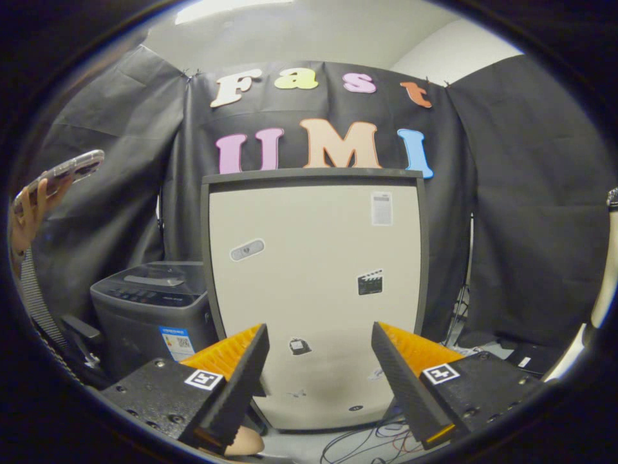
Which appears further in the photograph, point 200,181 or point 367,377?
point 200,181

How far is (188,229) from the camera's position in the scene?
804 millimetres

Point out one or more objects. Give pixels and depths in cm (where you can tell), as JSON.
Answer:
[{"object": "tall cream panel", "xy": [317, 290], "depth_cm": 30.7}, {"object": "striped sleeve", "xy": [40, 303]}, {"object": "sticker", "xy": [178, 343], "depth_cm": 30.3}, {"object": "small dark grey washing machine", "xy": [152, 309], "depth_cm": 29.9}, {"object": "phone", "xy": [62, 173]}]

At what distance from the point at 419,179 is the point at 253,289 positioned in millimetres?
348

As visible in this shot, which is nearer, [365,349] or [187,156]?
[365,349]

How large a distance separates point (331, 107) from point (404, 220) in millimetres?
854

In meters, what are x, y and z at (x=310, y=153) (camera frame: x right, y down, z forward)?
(0.003, -0.374, 0.825)

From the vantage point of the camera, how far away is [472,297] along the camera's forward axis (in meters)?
0.82

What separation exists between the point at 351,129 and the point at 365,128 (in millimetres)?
70

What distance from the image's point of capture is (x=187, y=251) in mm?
803

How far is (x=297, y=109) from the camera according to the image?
837mm

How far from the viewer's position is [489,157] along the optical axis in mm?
711

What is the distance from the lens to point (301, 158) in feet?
2.73

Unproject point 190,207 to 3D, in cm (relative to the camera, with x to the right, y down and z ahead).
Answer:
(-51.2, -12.3, 80.3)

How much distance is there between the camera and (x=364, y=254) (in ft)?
1.03

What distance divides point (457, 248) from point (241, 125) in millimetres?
1231

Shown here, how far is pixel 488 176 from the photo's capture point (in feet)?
2.42

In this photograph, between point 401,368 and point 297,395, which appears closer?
point 401,368
